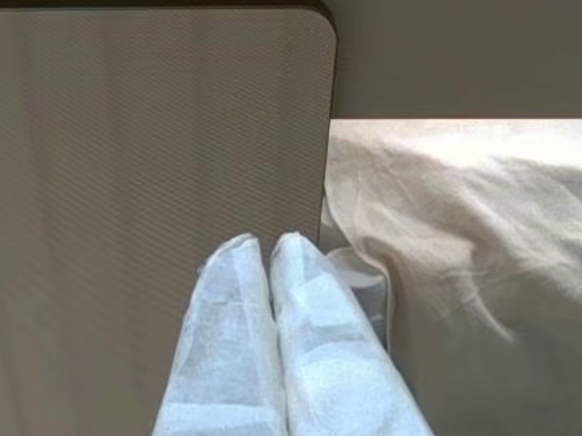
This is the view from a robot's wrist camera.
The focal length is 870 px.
(1) quick q: pixel (x=383, y=257) farther from cam than pixel (x=129, y=123)? (yes/no)
Solution: Yes.
(2) Give the depth of pixel (x=356, y=162) relative to the camera. Report lengths in mm.
Solution: 796 millimeters.
(3) Pixel (x=394, y=242) and pixel (x=549, y=10): which one is nearer to the camera?
Solution: Pixel (x=549, y=10).
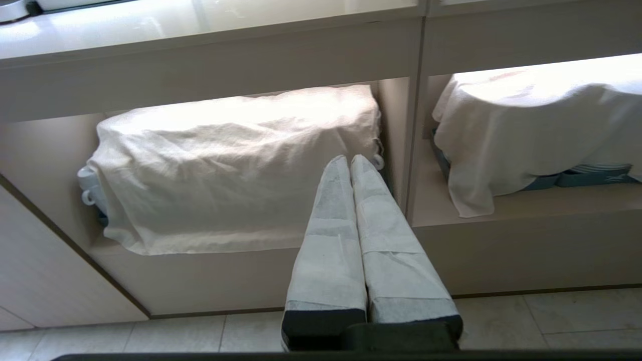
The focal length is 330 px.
(4) quick q: pixel (x=475, y=273) farther from cam than pixel (x=215, y=197)? (yes/no)
Solution: Yes.
(5) Give the depth of pixel (x=240, y=200) relative to the camera. Report lengths in mm.
Solution: 819 millimeters.
(6) Pixel (x=575, y=121) and pixel (x=232, y=108): which one is nearer to the camera?
Solution: Pixel (x=575, y=121).
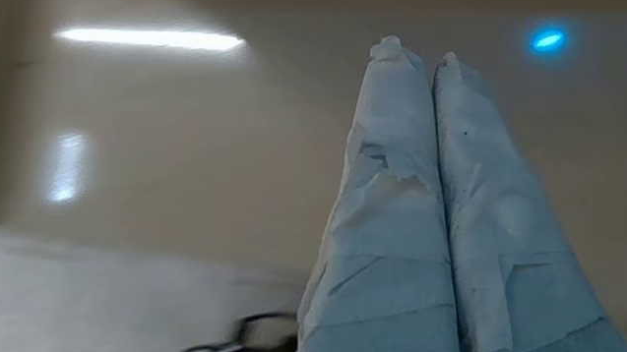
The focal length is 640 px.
(7) quick q: pixel (x=115, y=282) farther from cam than pixel (x=504, y=32)? (yes/no)
Solution: Yes.
(8) Give the depth of pixel (x=137, y=293) relative to the camera. Report lengths in mm.
Solution: 268 millimeters.
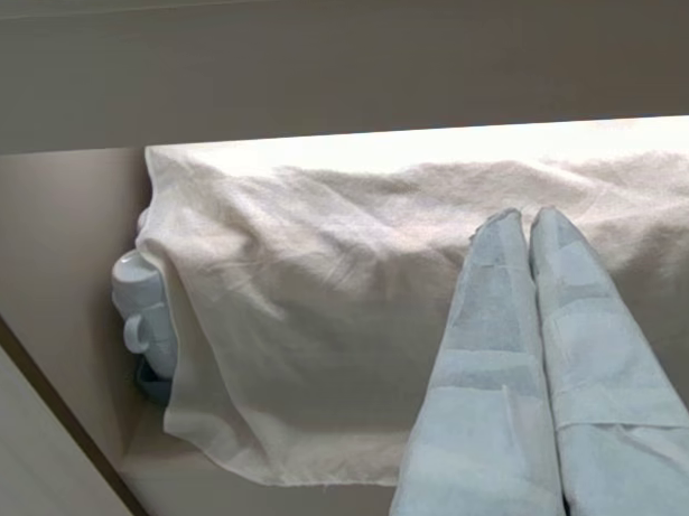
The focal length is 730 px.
(9) quick q: pixel (x=310, y=380) farther from cam than pixel (x=145, y=36)? (yes/no)
Solution: Yes.
(10) Give the depth of pixel (x=510, y=188) relative to the camera. Report lengths in mm.
Solution: 709 millimeters.
